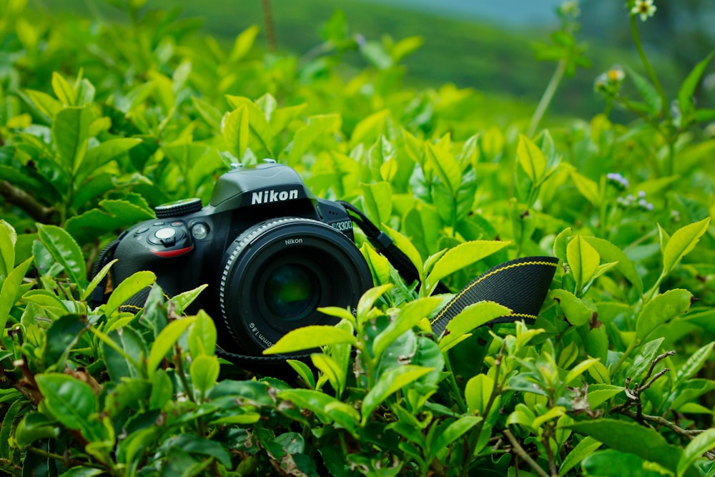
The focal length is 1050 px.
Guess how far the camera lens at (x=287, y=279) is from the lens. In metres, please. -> 0.521 m
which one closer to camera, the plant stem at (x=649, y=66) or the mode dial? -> the mode dial
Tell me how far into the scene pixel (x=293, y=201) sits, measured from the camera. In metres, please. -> 0.533 m
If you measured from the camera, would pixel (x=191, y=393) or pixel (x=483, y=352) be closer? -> pixel (x=191, y=393)
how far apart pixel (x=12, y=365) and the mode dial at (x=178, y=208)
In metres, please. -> 0.115 m
